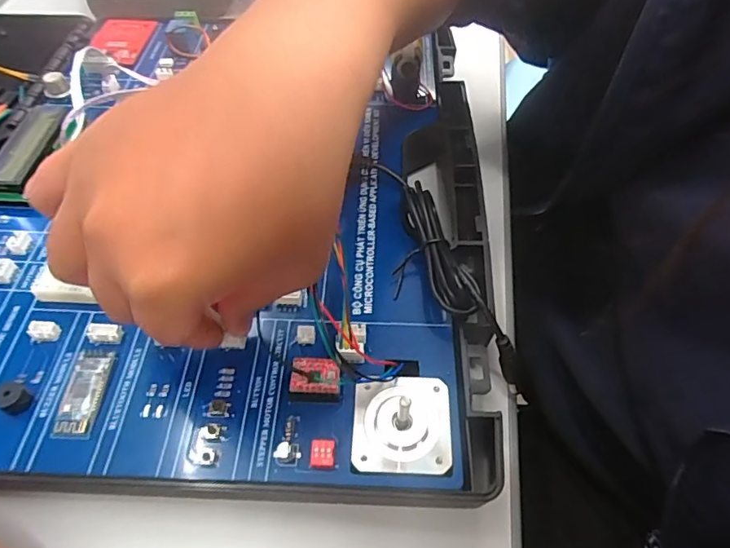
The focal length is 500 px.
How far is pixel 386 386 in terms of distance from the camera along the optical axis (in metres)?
0.222

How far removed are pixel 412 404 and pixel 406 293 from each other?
60mm

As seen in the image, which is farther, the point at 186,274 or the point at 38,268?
the point at 38,268

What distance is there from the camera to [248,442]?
0.210 meters

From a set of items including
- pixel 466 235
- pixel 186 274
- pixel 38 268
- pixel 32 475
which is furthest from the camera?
pixel 466 235

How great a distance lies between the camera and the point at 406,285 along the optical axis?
25.8 centimetres

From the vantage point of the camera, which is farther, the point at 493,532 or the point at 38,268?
the point at 38,268

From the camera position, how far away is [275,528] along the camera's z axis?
22.5 cm

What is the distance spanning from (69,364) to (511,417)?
0.695ft

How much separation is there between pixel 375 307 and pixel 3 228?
207mm

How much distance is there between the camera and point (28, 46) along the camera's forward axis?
41.8 centimetres

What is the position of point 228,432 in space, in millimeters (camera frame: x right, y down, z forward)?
(-58, 67, 212)

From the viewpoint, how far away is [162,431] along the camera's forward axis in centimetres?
21.3

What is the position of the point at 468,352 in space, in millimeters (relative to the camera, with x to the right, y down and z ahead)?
(49, 37, 234)

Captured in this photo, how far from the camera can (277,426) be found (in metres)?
0.214

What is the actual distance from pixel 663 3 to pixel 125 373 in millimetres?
262

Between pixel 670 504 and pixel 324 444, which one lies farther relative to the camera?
pixel 670 504

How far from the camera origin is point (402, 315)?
0.814 ft

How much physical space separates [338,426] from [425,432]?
0.037m

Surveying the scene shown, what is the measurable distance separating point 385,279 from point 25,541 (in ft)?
0.651

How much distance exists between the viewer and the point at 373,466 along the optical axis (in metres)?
0.204

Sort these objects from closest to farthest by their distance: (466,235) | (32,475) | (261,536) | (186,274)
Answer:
(186,274) < (32,475) < (261,536) < (466,235)

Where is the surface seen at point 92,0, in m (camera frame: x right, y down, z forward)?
(-0.241, -0.242, 0.441)
